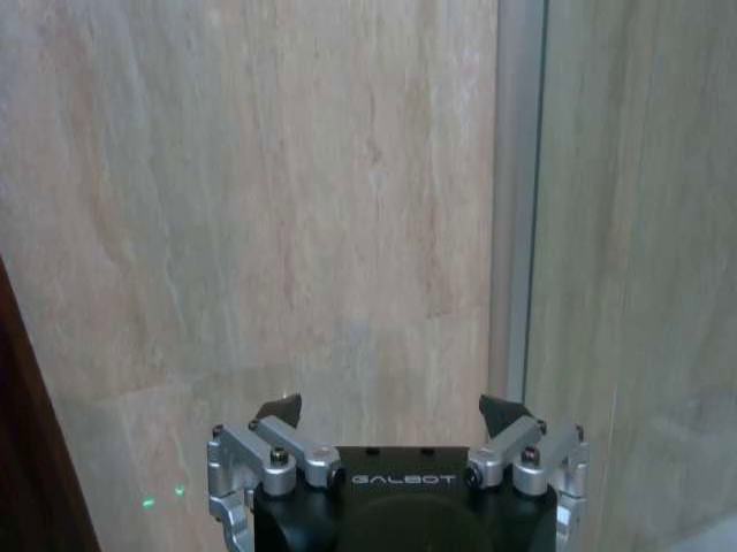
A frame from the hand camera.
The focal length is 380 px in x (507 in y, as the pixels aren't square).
the spot at pixel [90, 469] distance from viewpoint (centimeters)	38.2
Euclidean the spot at pixel [60, 119]–the spot at pixel [418, 432] (centimeters)	41.7
point-to-point distance the spot at pixel [39, 495]–the spot at pixel [678, 120] (centimeters)	73.3
deeper of the spot at pixel [60, 119] and the spot at pixel [418, 432]	spot at pixel [418, 432]
the spot at pixel [90, 469] → the spot at pixel [90, 84] length (centimeters)	28.4
larger camera distance the spot at pixel [678, 120] or the spot at pixel [39, 495]	spot at pixel [678, 120]
